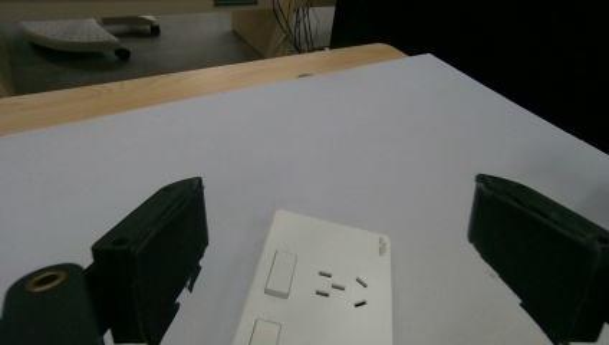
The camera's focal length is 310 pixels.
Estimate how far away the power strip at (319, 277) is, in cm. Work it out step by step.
Real size ≈ 8.6 cm
Edges: (254, 277), (389, 277)
Size in pixels = 389 − 254 = 135 px
Distance from the camera = focal length × real size / size in pixels = 310 × 8.6 / 135 = 19.7 cm
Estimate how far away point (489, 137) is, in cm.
39.0
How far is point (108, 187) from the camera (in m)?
0.24
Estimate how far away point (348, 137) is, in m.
0.34
